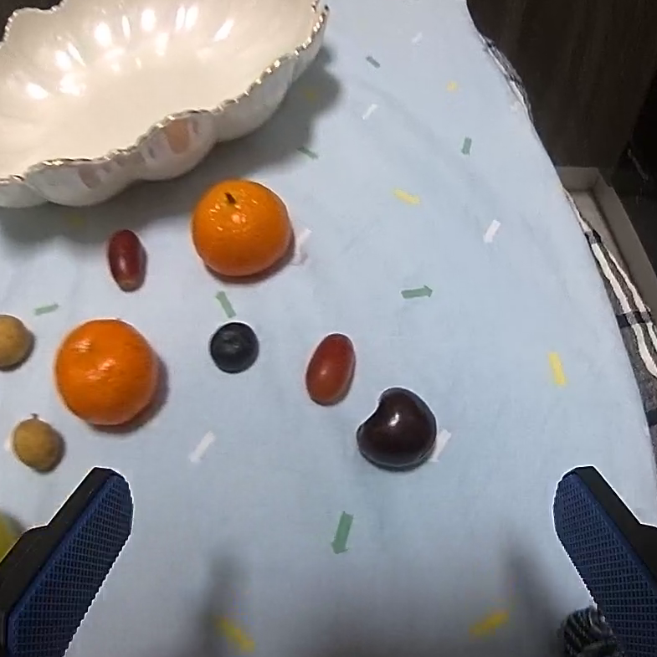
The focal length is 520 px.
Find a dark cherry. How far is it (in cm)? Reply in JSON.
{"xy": [397, 438], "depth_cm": 18.4}
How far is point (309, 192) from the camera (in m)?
0.27
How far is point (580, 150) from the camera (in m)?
0.80
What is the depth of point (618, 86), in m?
0.67
